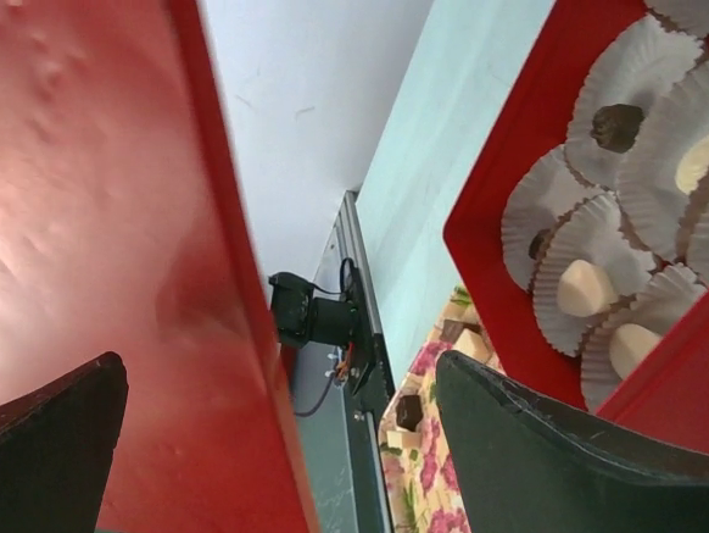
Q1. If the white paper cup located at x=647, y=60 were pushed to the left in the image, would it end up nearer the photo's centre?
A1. Yes.

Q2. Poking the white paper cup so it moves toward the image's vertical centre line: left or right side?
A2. Right.

